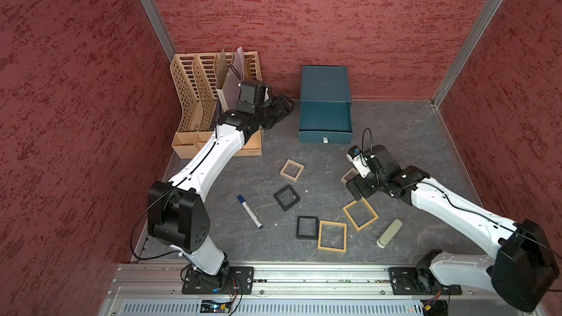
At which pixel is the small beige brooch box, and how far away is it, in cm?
(292, 171), 99.0 cm
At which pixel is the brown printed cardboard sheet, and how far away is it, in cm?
(221, 64), 96.5 cm
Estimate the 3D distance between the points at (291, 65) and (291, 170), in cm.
45.2
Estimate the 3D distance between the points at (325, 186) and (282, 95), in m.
0.402
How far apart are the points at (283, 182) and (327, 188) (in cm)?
16.7
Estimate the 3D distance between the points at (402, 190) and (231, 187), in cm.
62.6
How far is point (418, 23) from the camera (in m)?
0.966
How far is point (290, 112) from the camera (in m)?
0.750
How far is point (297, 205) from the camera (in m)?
0.909
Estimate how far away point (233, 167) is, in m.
1.009
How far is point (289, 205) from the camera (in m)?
0.893
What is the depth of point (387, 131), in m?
1.124
